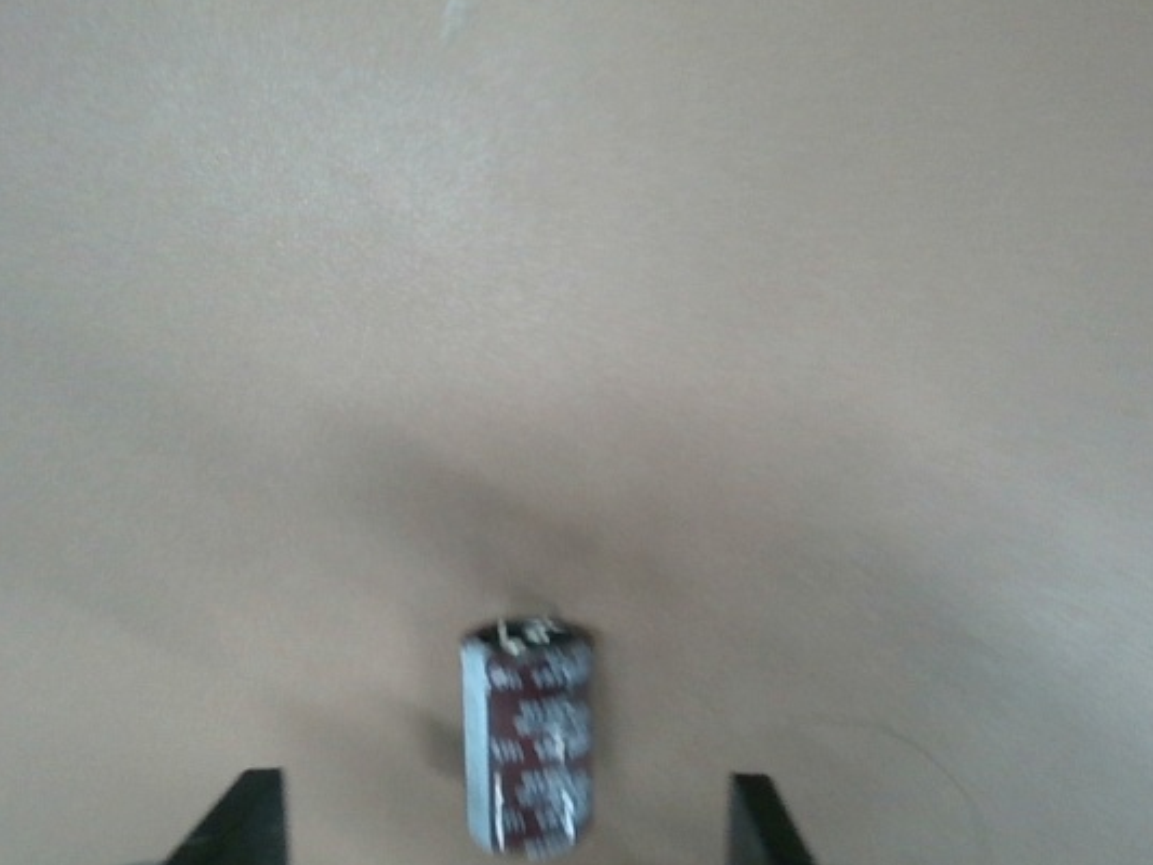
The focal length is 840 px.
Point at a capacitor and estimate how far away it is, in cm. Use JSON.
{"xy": [524, 667], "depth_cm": 18.2}
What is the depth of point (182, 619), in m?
0.209
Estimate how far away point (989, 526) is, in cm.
19.7
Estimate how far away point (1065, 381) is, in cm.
19.1
